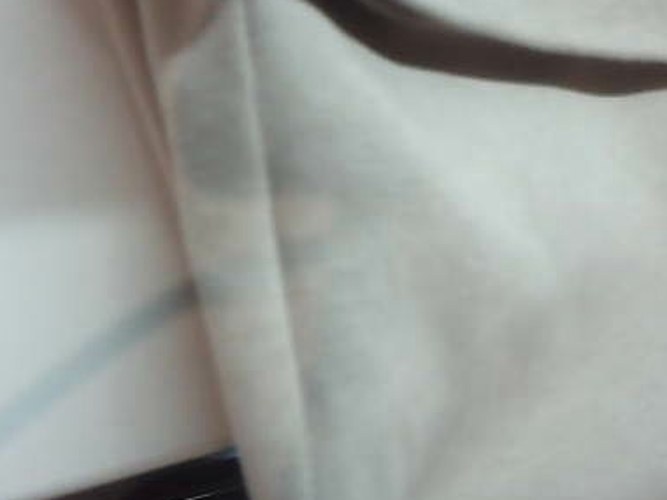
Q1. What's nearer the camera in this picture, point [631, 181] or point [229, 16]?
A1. Point [229, 16].

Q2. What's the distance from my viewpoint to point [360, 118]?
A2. 12.2cm.

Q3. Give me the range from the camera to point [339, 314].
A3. 11.9cm.

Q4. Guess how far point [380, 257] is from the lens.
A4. 12.1cm.

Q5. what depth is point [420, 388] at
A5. 12.3cm.

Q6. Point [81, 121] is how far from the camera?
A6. 11.6cm.

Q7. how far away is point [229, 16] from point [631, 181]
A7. 7.9cm.

